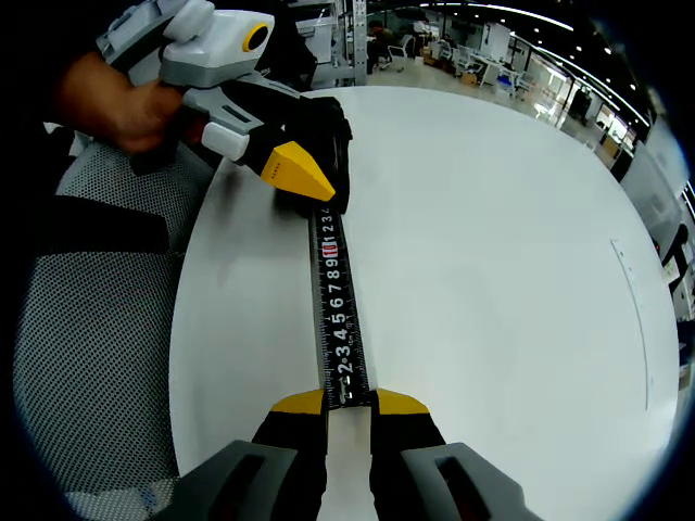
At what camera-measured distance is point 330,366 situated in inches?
4.46

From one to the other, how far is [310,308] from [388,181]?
0.449ft

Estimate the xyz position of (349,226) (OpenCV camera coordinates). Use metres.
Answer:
(-0.001, -0.039, 0.179)

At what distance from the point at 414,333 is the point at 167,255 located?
23.7cm

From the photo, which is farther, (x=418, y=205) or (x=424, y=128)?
(x=424, y=128)

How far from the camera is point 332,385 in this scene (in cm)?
10.7

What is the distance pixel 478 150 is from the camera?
0.760 feet

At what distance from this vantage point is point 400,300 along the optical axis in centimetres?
15.1

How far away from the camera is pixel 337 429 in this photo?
0.377 feet

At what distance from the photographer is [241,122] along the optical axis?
0.403 ft

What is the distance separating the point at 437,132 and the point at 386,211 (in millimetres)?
173

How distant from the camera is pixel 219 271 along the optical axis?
16.5cm

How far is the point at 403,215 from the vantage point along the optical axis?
18.3 centimetres

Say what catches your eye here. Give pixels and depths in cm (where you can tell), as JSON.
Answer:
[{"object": "white table", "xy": [489, 272], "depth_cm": 15.7}, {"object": "mesh chair seat", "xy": [99, 359]}]

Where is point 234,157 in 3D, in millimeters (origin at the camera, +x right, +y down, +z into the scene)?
(-81, -83, 131)

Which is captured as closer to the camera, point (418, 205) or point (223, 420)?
point (223, 420)

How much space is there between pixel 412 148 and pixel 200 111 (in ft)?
0.712

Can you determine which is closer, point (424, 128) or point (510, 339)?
point (510, 339)
